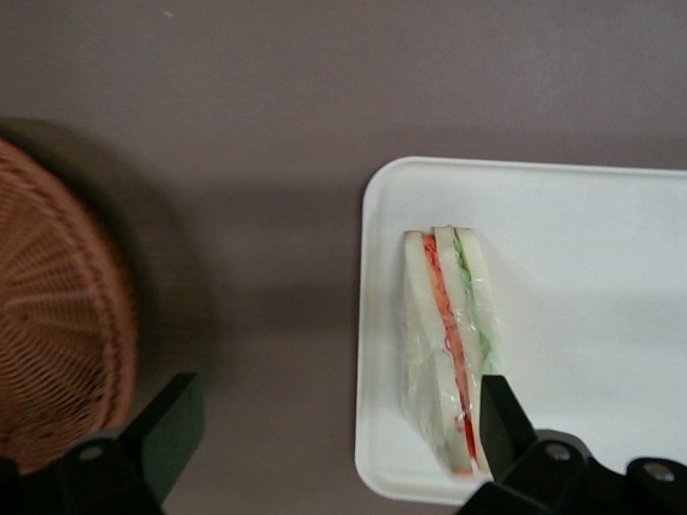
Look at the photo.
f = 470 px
Operator: To get to the reddish-brown wicker basket located at [61, 308] in this view, which way must the tray located at [630, 271] slide, left or right? Answer in JSON.
Robot: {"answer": "left"}
Operator: right or left: where does the sandwich have to go to get to the tray located at [630, 271]? Answer in JSON.
Robot: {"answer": "right"}
